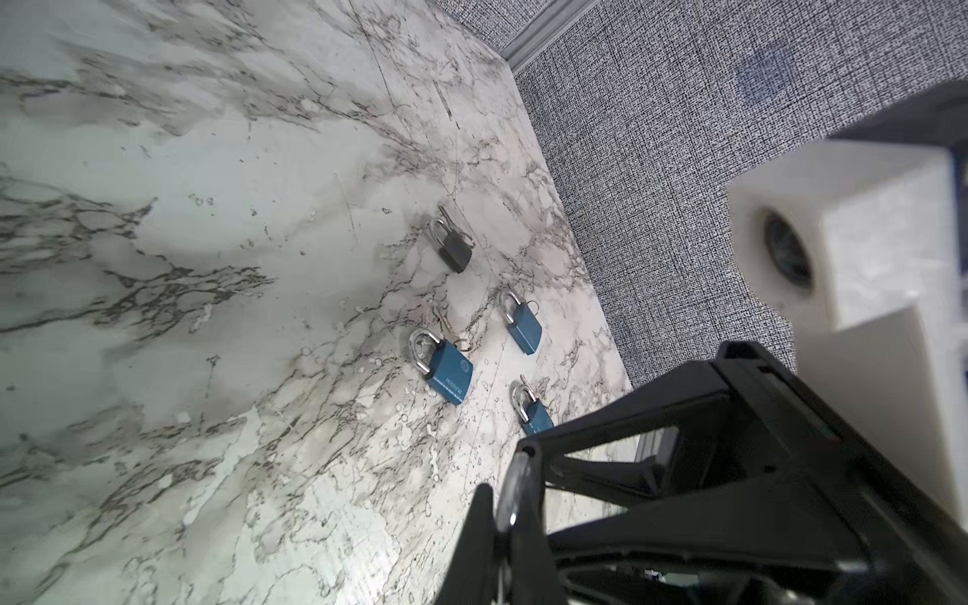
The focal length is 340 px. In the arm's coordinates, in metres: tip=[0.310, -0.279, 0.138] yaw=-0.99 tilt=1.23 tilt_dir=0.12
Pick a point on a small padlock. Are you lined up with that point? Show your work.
Small padlock: at (448, 372)
Where the gripper would land if lowered vertically: (495, 506)
Error right in the image ≈ 0.088 m (measured parallel to the ground, though from here the point appears left of the landing spot)
Error up in the image ≈ 0.092 m
Image right, in the arm's axes = (cos(yaw), sin(yaw)) = (cos(-0.99), sin(-0.99)) = (0.549, -0.836)
Image up, in the arm's axes = (-sin(yaw), cos(yaw)) = (0.836, 0.549)
Move = error right * image right + error up * image up = 0.088 * (0.549, -0.836) + 0.092 * (0.836, 0.549) = (0.125, -0.023) m
New position = tip + move = (0.310, -0.279) + (0.125, -0.023) = (0.435, -0.302) m
Length of the move = sqrt(0.125^2 + (-0.023)^2) = 0.127 m
Lined up (within 0.02 m)? 0.127 >= 0.02, so no
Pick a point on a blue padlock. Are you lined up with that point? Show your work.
Blue padlock: at (532, 412)
Where the gripper would land if lowered vertically: (495, 506)
Error right in the image ≈ 0.210 m
Error up in the image ≈ 0.089 m
Image right, in the arm's axes = (cos(yaw), sin(yaw)) = (cos(-0.99), sin(-0.99)) = (0.549, -0.836)
Image up, in the arm's axes = (-sin(yaw), cos(yaw)) = (0.836, 0.549)
Move = error right * image right + error up * image up = 0.210 * (0.549, -0.836) + 0.089 * (0.836, 0.549) = (0.190, -0.127) m
New position = tip + move = (0.310, -0.279) + (0.190, -0.127) = (0.500, -0.406) m
Length of the move = sqrt(0.190^2 + (-0.127)^2) = 0.229 m
Lined up (within 0.02 m)? 0.229 >= 0.02, so no
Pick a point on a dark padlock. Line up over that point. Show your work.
Dark padlock: at (455, 248)
Where the gripper would land if lowered vertically: (495, 506)
Error right in the image ≈ 0.089 m (measured parallel to the ground, though from here the point appears left of the landing spot)
Error up in the image ≈ 0.210 m
Image right, in the arm's axes = (cos(yaw), sin(yaw)) = (cos(-0.99), sin(-0.99)) = (0.549, -0.836)
Image up, in the arm's axes = (-sin(yaw), cos(yaw)) = (0.836, 0.549)
Move = error right * image right + error up * image up = 0.089 * (0.549, -0.836) + 0.210 * (0.836, 0.549) = (0.224, 0.041) m
New position = tip + move = (0.310, -0.279) + (0.224, 0.041) = (0.534, -0.238) m
Length of the move = sqrt(0.224^2 + 0.041^2) = 0.228 m
Lined up before the move (within 0.02 m)? 0.228 >= 0.02, so no
